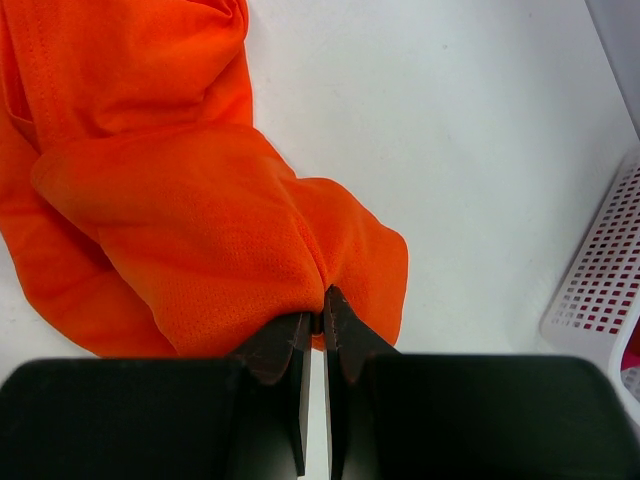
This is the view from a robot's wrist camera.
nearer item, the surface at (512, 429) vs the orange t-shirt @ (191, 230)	The surface at (512, 429).
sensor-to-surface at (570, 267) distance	484 mm.
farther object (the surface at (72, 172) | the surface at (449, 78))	The surface at (449, 78).
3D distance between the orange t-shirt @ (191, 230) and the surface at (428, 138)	287 mm.
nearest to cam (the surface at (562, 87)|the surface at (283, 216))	The surface at (283, 216).
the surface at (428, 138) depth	369 mm.
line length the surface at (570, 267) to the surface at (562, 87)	215 mm.
